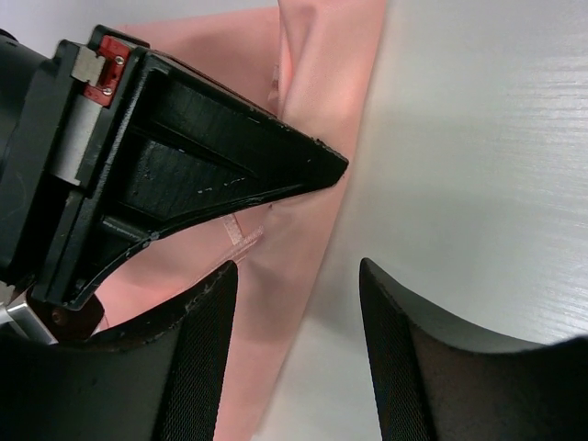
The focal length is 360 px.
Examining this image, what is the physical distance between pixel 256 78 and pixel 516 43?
0.115m

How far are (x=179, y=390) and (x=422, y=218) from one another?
0.110 metres

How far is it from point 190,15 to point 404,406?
22.0cm

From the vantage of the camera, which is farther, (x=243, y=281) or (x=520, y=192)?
(x=243, y=281)

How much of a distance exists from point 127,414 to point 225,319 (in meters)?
0.066

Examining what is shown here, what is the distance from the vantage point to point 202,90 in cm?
12.2

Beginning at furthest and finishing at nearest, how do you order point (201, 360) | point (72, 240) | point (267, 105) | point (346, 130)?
point (267, 105) > point (346, 130) > point (72, 240) > point (201, 360)

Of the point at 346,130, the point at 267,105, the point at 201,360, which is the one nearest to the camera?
the point at 201,360

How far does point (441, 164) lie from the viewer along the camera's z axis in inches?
5.58

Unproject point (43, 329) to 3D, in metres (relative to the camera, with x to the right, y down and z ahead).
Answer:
(-0.117, 0.049, 0.162)

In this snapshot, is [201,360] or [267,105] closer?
[201,360]

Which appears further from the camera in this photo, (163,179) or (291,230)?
(291,230)

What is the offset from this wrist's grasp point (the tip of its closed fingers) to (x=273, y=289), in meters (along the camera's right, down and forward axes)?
(-0.012, 0.016, 0.036)

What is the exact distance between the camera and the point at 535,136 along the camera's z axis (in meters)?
0.124

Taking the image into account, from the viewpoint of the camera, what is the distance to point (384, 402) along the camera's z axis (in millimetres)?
108

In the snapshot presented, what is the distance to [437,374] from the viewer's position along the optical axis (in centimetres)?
6.6

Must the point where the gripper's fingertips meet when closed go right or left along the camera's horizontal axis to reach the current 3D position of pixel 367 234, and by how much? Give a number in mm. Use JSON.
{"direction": "right", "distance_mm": 32}

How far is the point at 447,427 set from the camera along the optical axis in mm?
67

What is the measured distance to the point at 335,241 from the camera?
170 millimetres

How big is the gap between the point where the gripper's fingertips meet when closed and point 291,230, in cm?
2.7

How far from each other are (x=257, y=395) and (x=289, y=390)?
23 millimetres

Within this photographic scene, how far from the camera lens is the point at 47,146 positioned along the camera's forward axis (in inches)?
4.36

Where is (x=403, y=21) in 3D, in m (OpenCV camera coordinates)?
(0.042, -0.081, 0.144)

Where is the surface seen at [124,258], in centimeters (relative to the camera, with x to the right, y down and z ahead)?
(-6.7, 1.4, 13.8)

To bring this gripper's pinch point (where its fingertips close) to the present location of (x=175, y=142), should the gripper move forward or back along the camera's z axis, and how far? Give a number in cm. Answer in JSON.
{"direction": "back", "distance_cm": 2.2}

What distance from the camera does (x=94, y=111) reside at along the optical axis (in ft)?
0.366

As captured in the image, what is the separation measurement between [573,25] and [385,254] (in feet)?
0.336
